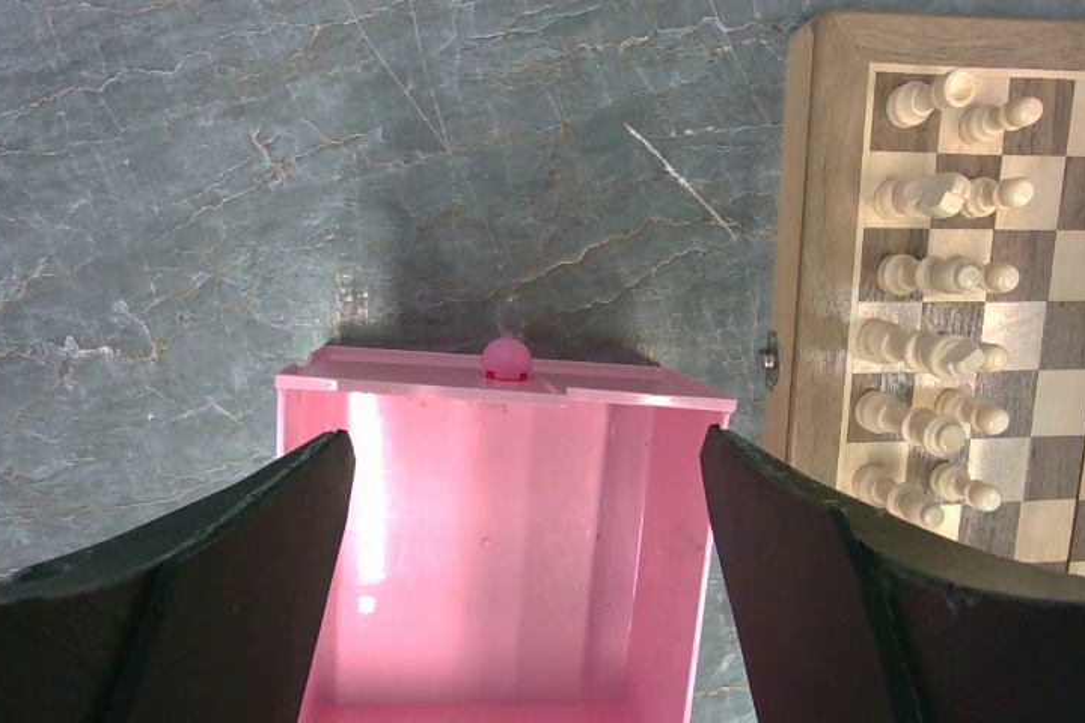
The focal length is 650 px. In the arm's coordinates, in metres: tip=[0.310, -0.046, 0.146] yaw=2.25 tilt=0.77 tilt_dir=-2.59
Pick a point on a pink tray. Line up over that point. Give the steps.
Pink tray: pixel (513, 613)
Going straight down, the gripper lands at: (506, 400)
Gap right in the image ≈ 0.008 m
Gap up in the image ≈ -0.112 m
Image right, in the arm's axes = (cos(yaw), sin(yaw)) = (cos(2.25), sin(2.25)) = (-0.628, 0.778)
Image up, in the arm's axes = (-sin(yaw), cos(yaw)) = (-0.778, -0.628)
Move = gap right · image right + gap up · image up = 0.008 · (-0.628, 0.778) + (-0.112) · (-0.778, -0.628) = (0.082, 0.077) m
New position = tip + move = (0.310, -0.046) + (0.082, 0.077) = (0.392, 0.031) m
Length of the move = √(0.082² + 0.077²) = 0.112 m
Lined up to begin with (within 0.02 m)? 0.112 ≥ 0.02, so no
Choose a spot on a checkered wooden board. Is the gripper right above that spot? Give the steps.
Checkered wooden board: pixel (1072, 463)
Going straight down, the gripper lands at: (506, 400)
Gap right in the image ≈ 0.265 m
Gap up in the image ≈ -0.046 m
Image right, in the arm's axes = (cos(yaw), sin(yaw)) = (cos(2.25), sin(2.25)) = (-0.628, 0.778)
Image up, in the arm's axes = (-sin(yaw), cos(yaw)) = (-0.778, -0.628)
Move = gap right · image right + gap up · image up = 0.265 · (-0.628, 0.778) + (-0.046) · (-0.778, -0.628) = (-0.131, 0.235) m
New position = tip + move = (0.310, -0.046) + (-0.131, 0.235) = (0.179, 0.189) m
Length of the move = √((-0.131)² + 0.235²) = 0.269 m
Lined up (within 0.02 m)? 0.269 ≥ 0.02, so no
